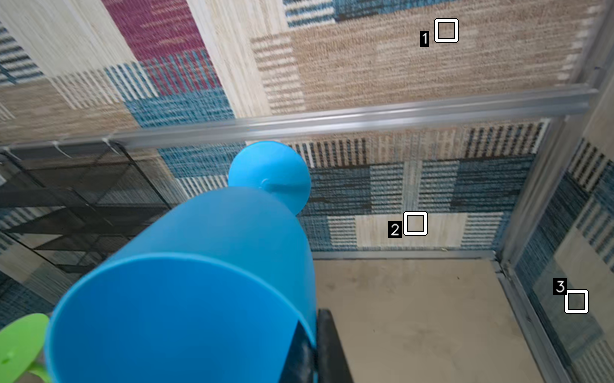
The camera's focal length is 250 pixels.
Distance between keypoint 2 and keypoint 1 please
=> about 15.5 inches
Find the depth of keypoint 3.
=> about 16.6 inches
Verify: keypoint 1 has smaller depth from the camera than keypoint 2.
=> yes
